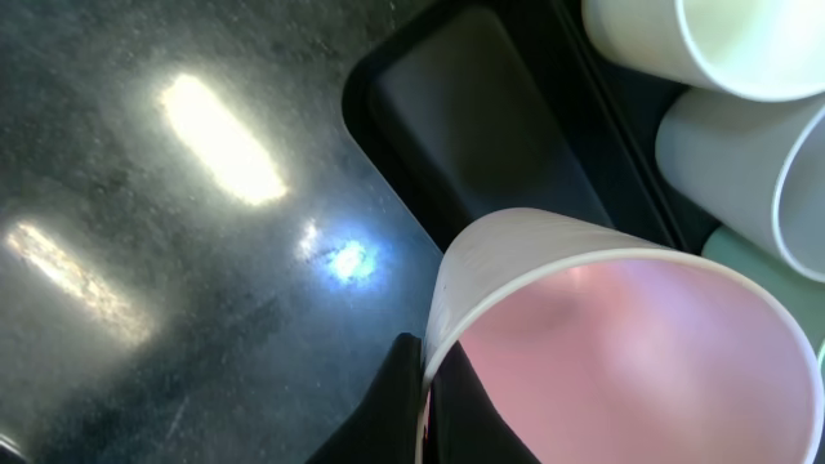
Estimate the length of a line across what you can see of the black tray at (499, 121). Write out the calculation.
Real size ≈ 15.5 cm
Edge pixels: (345, 121), (656, 126)
Size in pixels = √((656 − 345)² + (126 − 121)²) = 311 px
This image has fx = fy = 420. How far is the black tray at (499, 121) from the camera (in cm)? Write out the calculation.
Depth = focal length × real size / size in pixels = 420 × 15.5 / 311 = 20.9 cm
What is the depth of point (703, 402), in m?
0.10
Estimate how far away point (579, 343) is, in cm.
14.4
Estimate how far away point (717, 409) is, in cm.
10.0
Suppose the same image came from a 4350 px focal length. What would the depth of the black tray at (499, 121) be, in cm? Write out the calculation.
Depth = focal length × real size / size in pixels = 4350 × 15.5 / 311 = 216.8 cm
